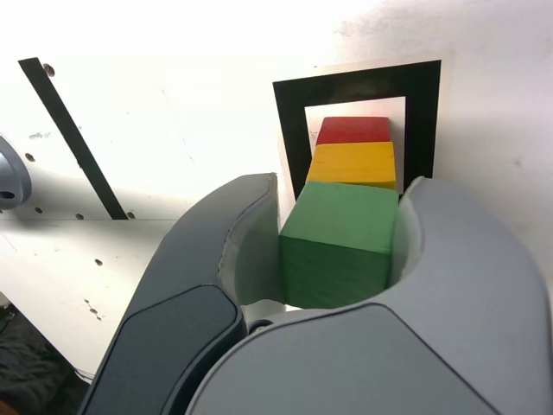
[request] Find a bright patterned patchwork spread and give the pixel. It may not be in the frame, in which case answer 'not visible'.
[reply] not visible
[request] Can the camera see the straight black strip right now? Yes or no?
[reply] Yes
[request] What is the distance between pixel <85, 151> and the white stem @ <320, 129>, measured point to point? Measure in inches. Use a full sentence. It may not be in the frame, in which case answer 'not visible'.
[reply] not visible
